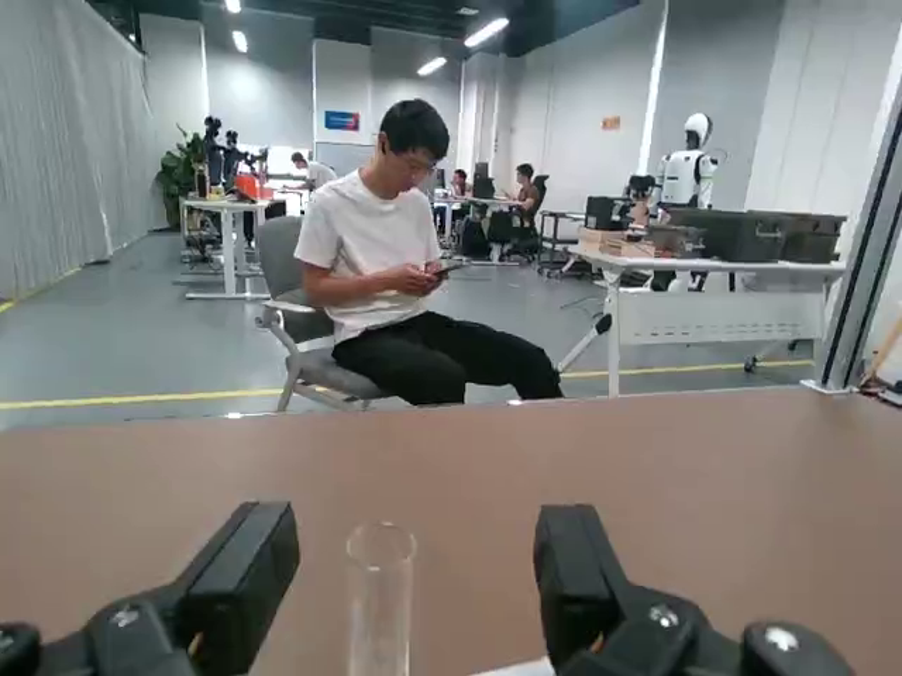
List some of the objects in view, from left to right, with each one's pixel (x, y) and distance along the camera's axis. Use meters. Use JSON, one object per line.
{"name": "green potted plant", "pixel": [179, 166], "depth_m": 6.196}
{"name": "white desk", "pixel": [234, 258], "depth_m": 4.447}
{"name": "blue wall sign", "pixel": [333, 120], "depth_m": 6.237}
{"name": "clear glass tube", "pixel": [372, 595], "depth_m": 0.141}
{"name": "white desk", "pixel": [496, 249], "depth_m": 5.950}
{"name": "black office chair", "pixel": [526, 241], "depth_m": 5.848}
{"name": "cardboard box", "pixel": [610, 242], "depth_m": 2.427}
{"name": "white desk", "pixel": [640, 317], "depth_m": 2.572}
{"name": "white humanoid robot", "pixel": [684, 178], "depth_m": 3.664}

